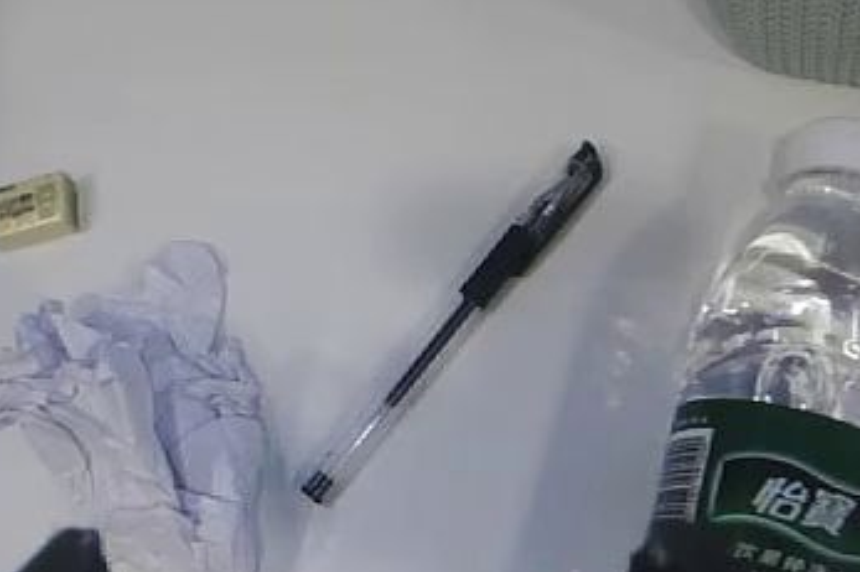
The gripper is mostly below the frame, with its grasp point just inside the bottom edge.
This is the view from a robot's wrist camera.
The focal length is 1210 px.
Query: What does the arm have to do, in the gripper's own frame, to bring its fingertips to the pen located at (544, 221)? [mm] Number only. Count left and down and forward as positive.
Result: (-65, 67, 275)
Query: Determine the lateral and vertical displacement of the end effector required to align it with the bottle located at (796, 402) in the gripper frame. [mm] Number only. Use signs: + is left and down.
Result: (-114, 78)
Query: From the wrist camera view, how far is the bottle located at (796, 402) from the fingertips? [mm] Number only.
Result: 219
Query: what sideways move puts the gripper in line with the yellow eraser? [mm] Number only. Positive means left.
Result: 118
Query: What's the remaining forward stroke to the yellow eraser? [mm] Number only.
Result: 327
